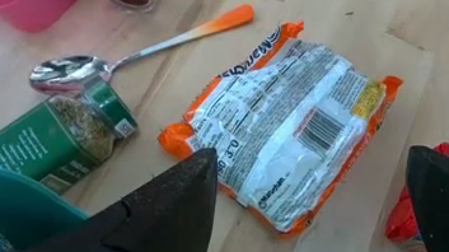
Q1. Which thirds line could the lid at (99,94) reach without crossing the centre of the frame: left or right?
A1. left

Q2. If the orange food packet at (286,113)'s image x-coordinate (increasing rightward) were mistakenly reported using the lid's, would the value be too small or too large?
A2. too small

